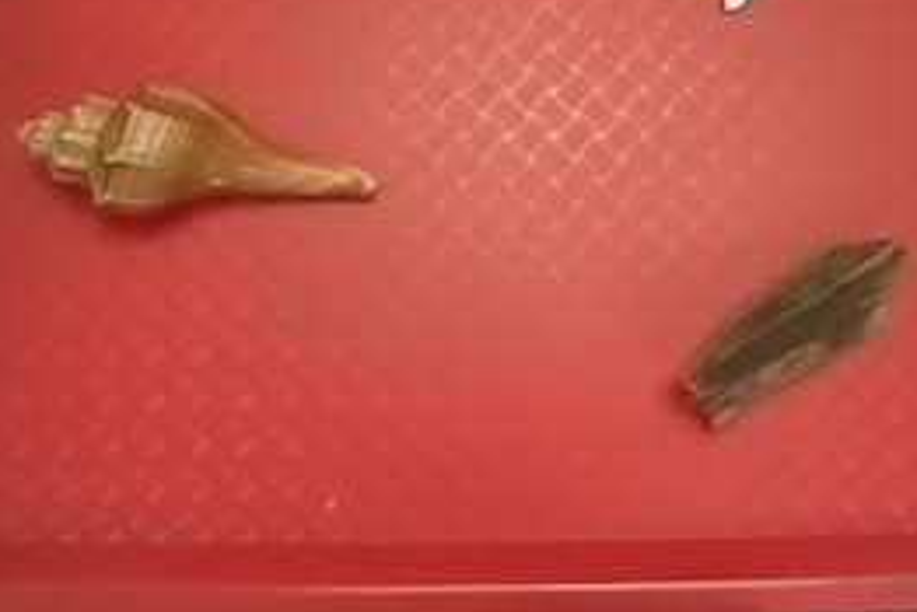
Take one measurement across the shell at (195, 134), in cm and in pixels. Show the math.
Real span ≈ 2.4 cm
Edge pixels: (193, 96), (200, 197)
Span in pixels = √((200 - 193)² + (197 - 96)²) = 101 px
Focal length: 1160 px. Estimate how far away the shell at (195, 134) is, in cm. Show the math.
Depth = focal length × real span / span in pixels = 1160 × 2.4 / 101 = 27.6 cm
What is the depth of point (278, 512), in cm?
28.7
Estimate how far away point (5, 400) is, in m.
0.287
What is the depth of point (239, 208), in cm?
29.3
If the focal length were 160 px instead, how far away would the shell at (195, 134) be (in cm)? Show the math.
Depth = focal length × real span / span in pixels = 160 × 2.4 / 101 = 3.8 cm
